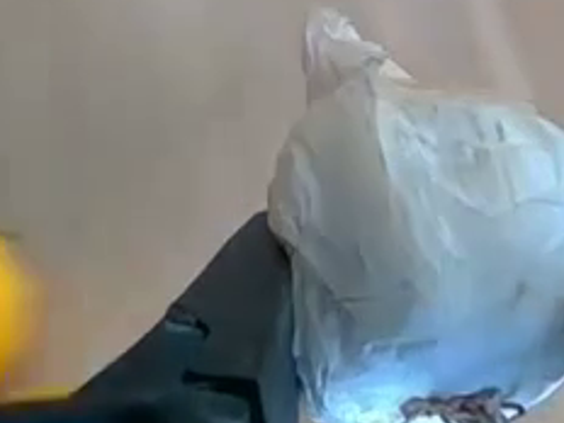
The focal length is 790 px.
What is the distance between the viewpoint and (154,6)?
0.239 meters

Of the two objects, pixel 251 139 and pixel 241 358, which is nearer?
pixel 241 358

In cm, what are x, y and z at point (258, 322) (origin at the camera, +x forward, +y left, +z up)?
(7.7, 0.2, -1.0)

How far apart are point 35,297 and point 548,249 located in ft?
0.517

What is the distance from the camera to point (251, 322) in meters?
0.077

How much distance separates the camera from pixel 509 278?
0.082 meters

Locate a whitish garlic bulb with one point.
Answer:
(431,263)

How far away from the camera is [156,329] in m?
0.077

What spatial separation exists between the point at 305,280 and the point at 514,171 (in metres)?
0.026

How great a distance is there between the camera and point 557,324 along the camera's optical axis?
0.277 ft

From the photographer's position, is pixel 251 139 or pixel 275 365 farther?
pixel 251 139

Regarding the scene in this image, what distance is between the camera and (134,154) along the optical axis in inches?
8.81

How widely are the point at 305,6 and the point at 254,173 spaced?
0.058 m

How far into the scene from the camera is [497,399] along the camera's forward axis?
0.294ft

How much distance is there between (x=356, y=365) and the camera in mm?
87

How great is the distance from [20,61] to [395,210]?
0.176 metres

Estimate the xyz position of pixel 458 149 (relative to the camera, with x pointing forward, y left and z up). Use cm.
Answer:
(8.7, -2.0, 0.7)

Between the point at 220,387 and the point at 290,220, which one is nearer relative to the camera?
the point at 220,387
